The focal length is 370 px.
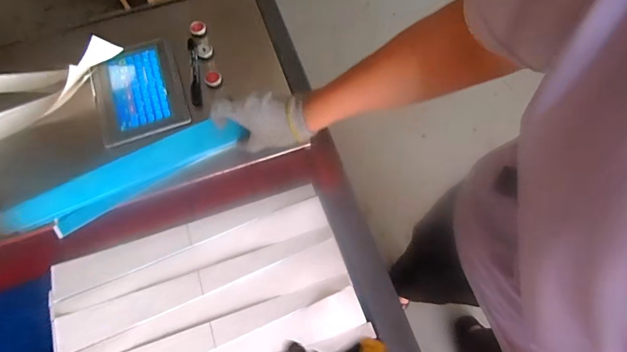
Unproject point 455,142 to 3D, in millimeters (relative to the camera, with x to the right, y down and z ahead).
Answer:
(262, -62, 683)

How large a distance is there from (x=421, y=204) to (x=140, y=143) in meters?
0.513

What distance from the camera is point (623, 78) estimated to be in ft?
0.536

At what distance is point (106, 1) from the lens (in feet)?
7.409

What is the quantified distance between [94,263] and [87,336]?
99 millimetres

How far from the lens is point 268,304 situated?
523 millimetres

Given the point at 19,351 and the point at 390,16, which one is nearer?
the point at 19,351

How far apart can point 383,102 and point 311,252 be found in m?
0.244

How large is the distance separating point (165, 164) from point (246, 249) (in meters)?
0.175

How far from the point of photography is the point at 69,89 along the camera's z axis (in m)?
0.655

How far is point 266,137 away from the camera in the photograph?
1.581 feet

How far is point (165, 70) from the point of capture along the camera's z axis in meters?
0.688

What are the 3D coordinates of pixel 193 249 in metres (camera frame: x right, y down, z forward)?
(-0.178, 0.110, 0.554)

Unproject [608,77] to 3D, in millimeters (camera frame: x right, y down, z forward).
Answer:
(134, -45, 169)

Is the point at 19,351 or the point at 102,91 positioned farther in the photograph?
the point at 102,91

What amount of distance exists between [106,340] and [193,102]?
390 mm

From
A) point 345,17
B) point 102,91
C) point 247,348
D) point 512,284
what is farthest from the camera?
point 345,17

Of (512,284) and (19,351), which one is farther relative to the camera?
(19,351)

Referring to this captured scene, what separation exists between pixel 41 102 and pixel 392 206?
656mm

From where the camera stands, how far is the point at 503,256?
372 millimetres

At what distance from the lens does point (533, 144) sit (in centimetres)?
23.4

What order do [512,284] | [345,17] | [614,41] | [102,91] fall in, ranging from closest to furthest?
[614,41]
[512,284]
[102,91]
[345,17]

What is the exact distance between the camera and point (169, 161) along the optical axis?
1.812ft
